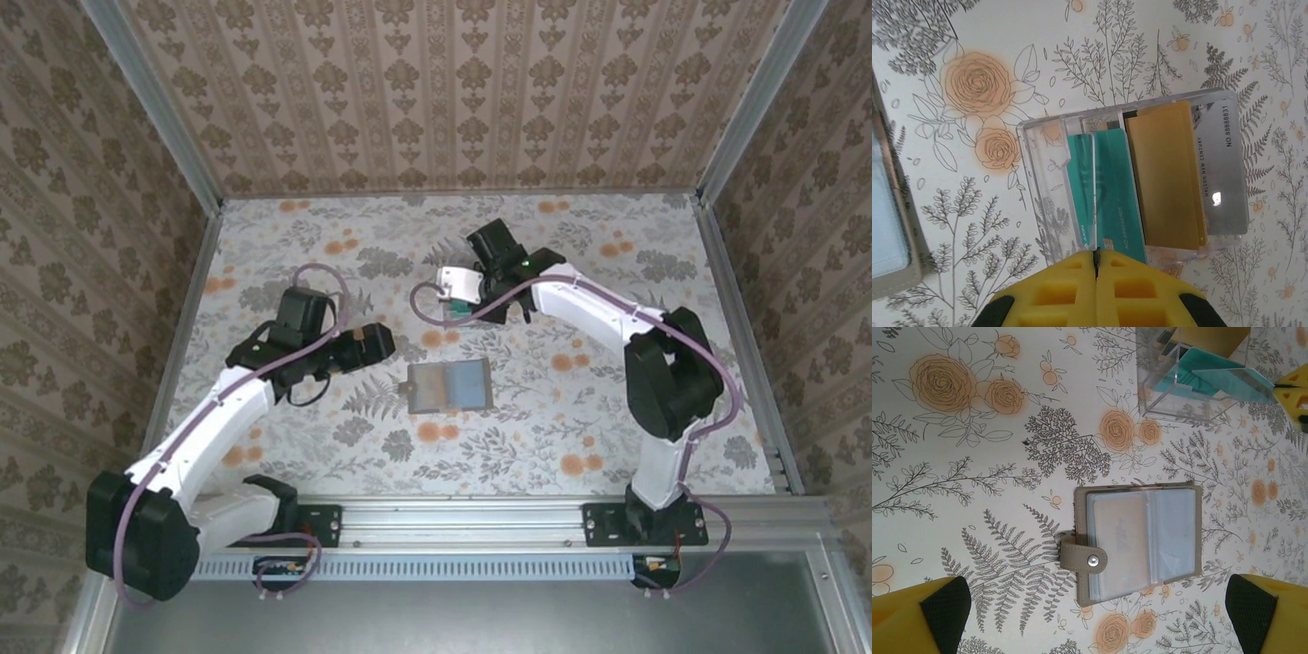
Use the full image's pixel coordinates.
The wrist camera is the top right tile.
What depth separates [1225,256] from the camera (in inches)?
10.12

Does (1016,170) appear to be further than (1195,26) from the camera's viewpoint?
No

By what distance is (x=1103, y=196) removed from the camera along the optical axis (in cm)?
16.6

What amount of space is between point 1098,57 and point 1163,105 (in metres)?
0.07

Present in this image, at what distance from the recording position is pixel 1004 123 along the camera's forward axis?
173 millimetres

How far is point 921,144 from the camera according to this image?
0.513 ft

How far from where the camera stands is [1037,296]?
67mm

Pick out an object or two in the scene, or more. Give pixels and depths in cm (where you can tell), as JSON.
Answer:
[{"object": "clear box", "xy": [1032, 156]}, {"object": "credit cards", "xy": [1165, 175], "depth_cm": 16.1}]

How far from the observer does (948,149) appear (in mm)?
162

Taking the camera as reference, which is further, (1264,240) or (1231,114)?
(1264,240)

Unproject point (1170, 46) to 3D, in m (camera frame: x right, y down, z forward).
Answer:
(0.064, -0.096, 0.217)

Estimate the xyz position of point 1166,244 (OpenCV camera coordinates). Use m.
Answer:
(0.048, 0.052, 0.169)

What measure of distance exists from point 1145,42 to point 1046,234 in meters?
0.17

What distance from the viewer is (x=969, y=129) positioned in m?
0.17

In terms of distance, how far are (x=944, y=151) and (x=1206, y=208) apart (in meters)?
0.17

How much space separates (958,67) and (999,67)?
24mm

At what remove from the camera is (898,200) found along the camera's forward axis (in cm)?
15.2

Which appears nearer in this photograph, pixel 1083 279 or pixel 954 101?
pixel 1083 279
